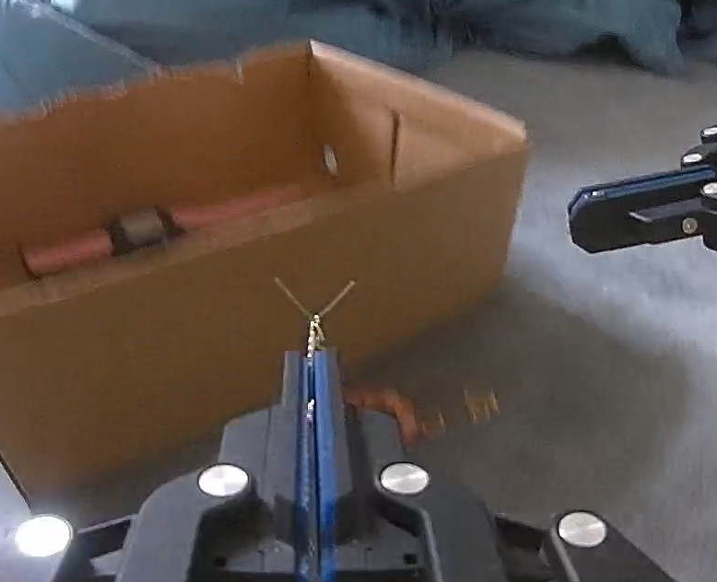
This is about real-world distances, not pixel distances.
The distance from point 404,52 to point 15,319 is 26 inches.
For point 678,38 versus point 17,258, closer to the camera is point 17,258.
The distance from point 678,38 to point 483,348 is 38 inches.
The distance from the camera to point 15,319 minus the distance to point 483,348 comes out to -6 inches.
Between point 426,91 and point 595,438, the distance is 9 inches.
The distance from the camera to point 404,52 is 28 inches.
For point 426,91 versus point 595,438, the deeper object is point 426,91.
